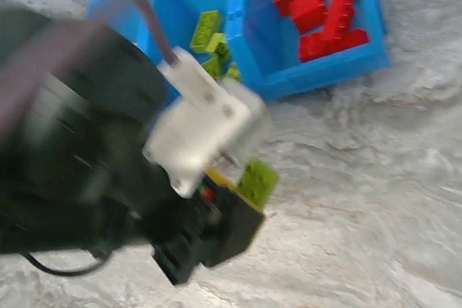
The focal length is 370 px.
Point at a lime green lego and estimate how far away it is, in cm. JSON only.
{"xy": [210, 19], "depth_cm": 58.3}
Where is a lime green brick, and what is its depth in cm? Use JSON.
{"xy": [218, 46], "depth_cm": 54.8}
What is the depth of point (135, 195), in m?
0.211
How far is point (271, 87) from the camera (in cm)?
45.5
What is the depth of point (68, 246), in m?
0.196
